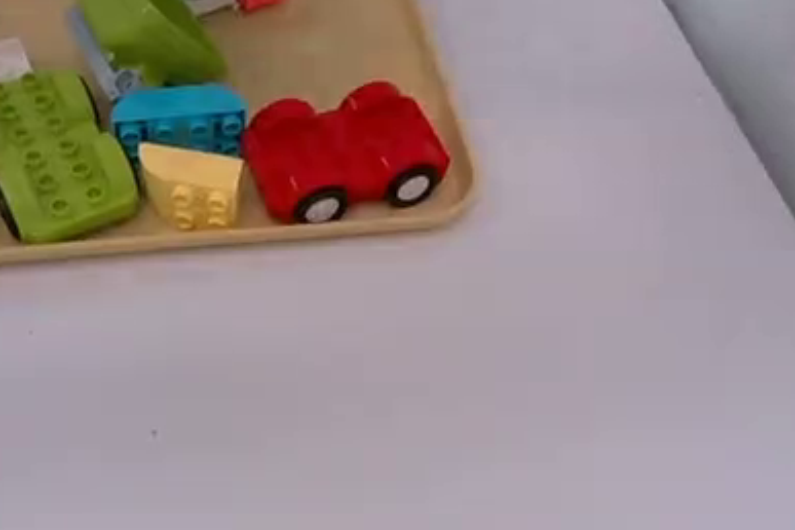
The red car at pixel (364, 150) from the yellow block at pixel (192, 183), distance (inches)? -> About 3.3 in.
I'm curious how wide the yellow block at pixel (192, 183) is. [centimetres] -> About 4.3 cm.
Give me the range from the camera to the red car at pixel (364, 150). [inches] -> About 15.2 in.
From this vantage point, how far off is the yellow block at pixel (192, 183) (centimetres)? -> About 35.8 cm.
